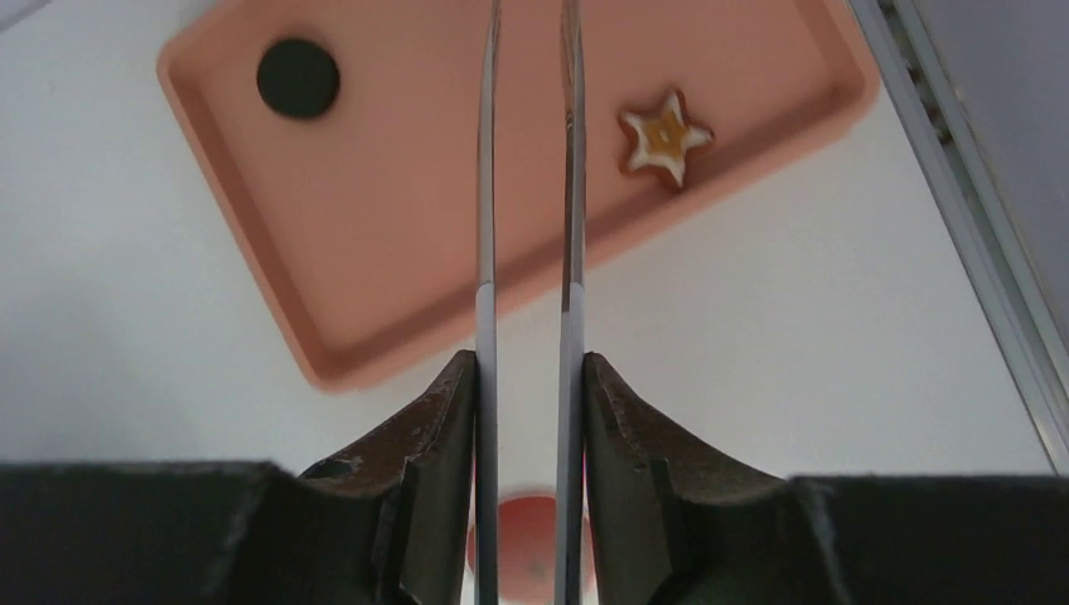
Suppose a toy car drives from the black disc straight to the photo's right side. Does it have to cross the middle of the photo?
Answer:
Yes.
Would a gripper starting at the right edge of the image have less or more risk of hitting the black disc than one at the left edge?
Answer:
Less.
